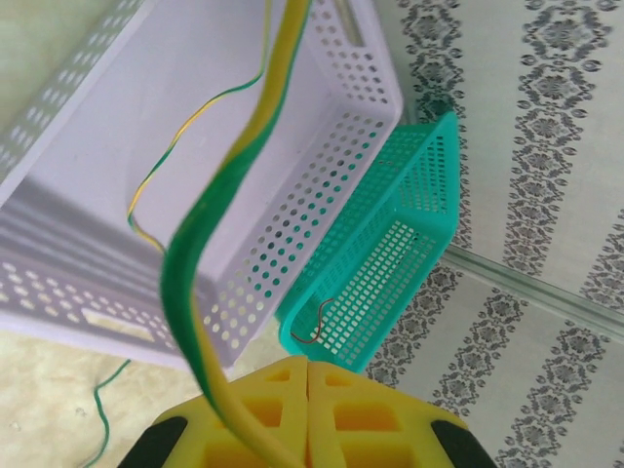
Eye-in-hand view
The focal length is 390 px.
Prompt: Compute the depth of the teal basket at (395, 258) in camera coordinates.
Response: Around 64.3 centimetres.

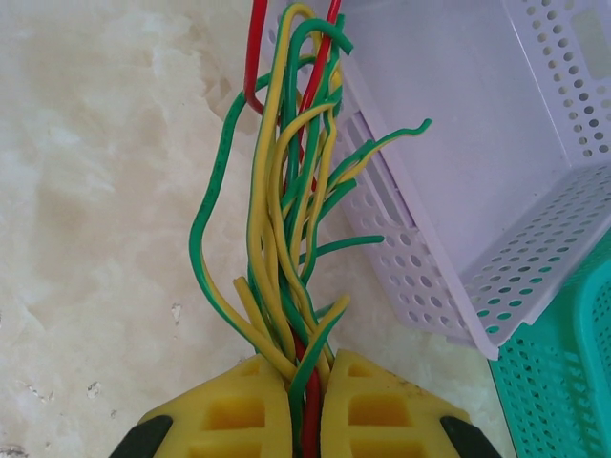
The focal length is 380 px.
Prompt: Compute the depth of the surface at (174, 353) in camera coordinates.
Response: Around 20.8 centimetres.

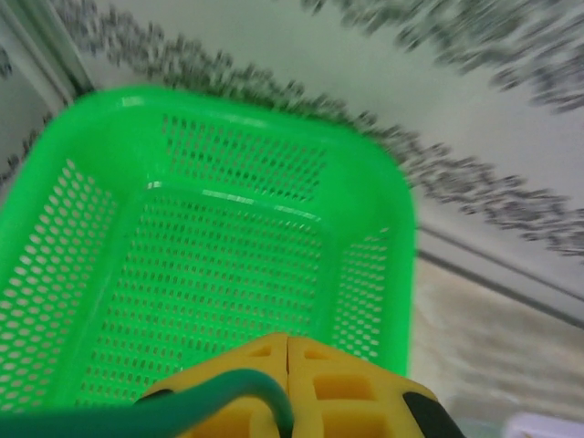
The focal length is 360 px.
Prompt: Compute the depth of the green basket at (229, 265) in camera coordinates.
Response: Around 32.1 centimetres.

